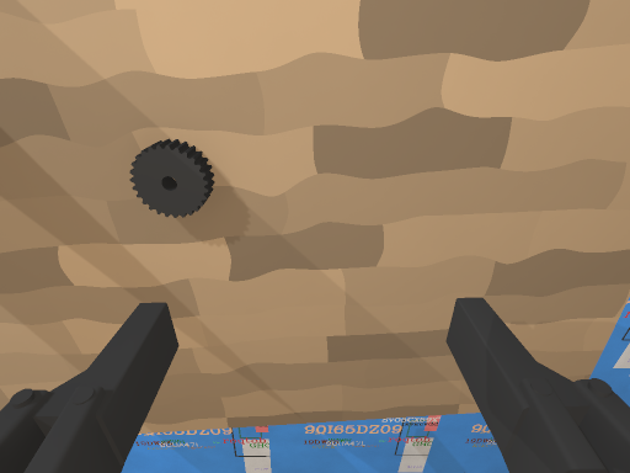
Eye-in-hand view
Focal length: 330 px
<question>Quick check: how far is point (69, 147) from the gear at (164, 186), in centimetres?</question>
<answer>roughly 6.2 cm</answer>
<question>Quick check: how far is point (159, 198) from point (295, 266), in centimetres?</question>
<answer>roughly 10.0 cm</answer>
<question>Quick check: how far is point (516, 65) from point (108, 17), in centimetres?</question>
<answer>roughly 21.4 cm</answer>
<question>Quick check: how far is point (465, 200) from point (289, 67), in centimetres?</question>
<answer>roughly 13.7 cm</answer>
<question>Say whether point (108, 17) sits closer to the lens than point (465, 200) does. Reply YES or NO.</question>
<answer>YES</answer>
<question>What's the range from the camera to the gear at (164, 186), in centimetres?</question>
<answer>roughly 19.2 cm</answer>
